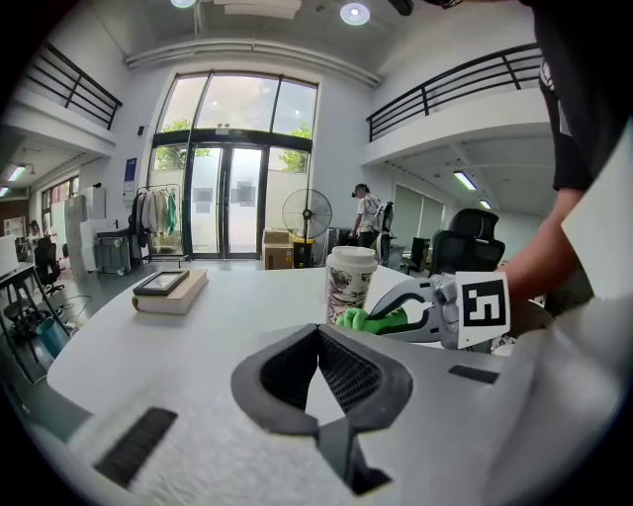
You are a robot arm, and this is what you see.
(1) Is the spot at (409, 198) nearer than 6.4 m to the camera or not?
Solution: Yes
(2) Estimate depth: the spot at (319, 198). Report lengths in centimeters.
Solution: It's roughly 284.5 cm from the lens.
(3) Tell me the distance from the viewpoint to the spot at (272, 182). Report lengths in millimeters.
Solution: It's 2940 mm away.
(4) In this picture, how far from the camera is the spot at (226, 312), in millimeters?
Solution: 327 mm.
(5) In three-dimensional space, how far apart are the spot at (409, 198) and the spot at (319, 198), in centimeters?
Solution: The distance is about 300.7 cm.
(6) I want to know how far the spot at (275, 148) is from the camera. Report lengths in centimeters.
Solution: I'd say 277.6 cm.
